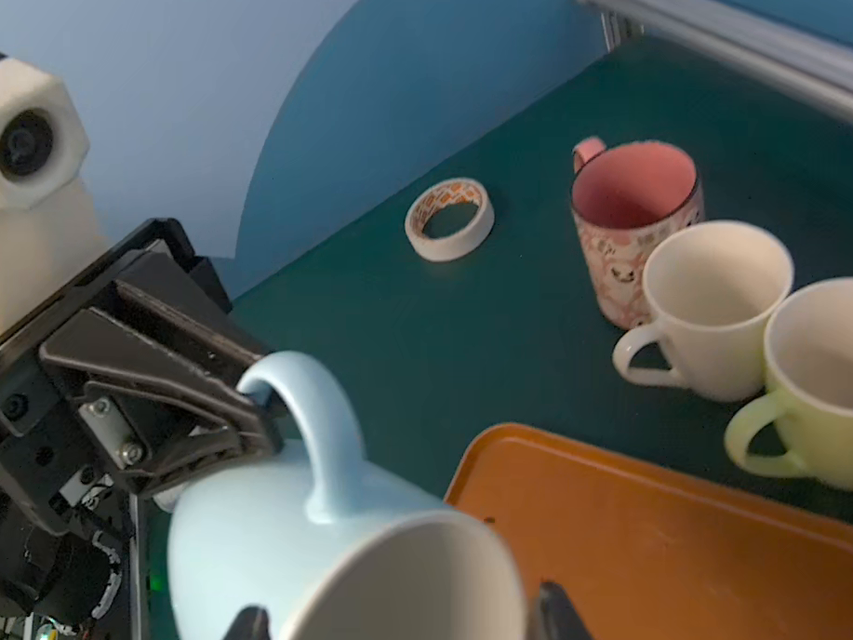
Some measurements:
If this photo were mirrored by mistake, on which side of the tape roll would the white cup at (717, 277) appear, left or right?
left
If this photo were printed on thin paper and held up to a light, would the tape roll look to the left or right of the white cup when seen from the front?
left
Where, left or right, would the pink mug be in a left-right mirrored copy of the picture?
left
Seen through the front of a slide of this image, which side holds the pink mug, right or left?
right
